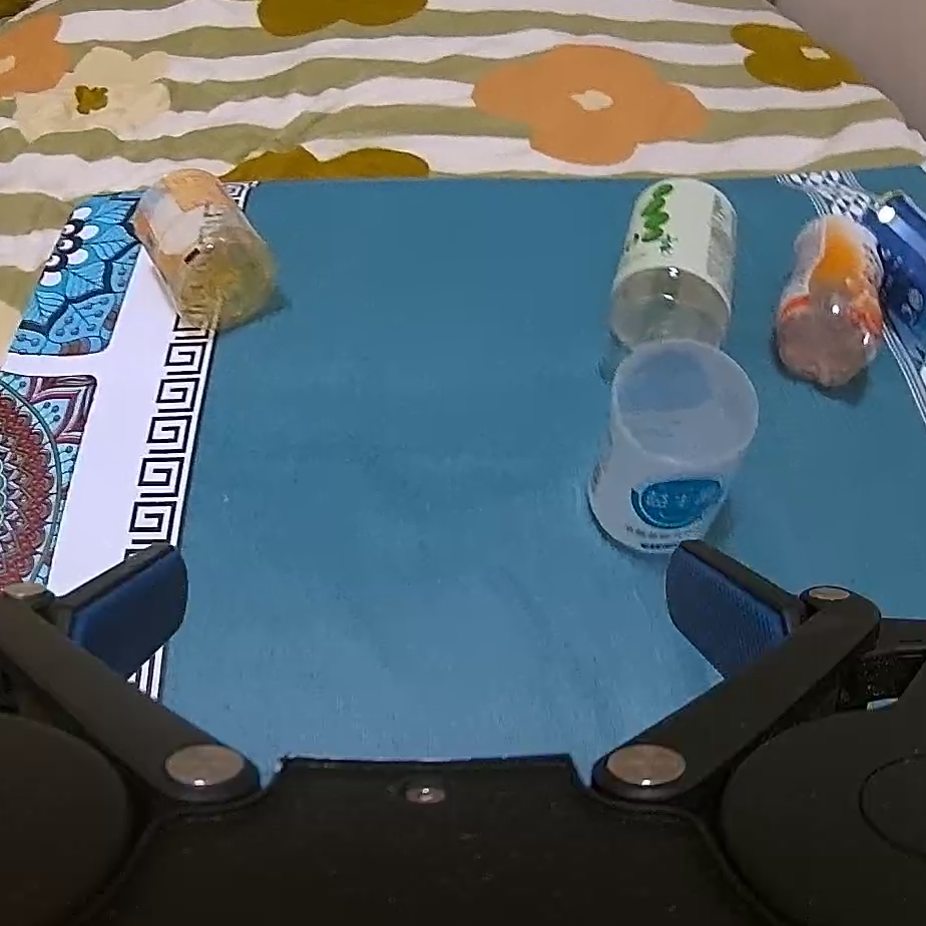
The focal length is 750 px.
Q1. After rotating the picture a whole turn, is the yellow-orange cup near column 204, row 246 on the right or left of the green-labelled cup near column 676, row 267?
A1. left

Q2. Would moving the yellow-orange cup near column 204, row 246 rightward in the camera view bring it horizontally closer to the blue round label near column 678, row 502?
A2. yes

